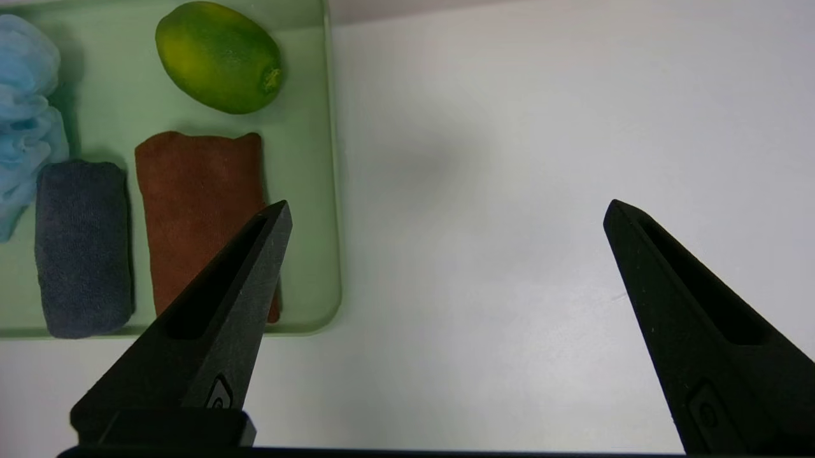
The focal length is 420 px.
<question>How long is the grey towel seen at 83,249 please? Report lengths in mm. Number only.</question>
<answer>128</answer>
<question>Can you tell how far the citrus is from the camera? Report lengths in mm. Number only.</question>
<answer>251</answer>
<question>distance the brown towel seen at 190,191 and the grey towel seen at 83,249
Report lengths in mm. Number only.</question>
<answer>96</answer>
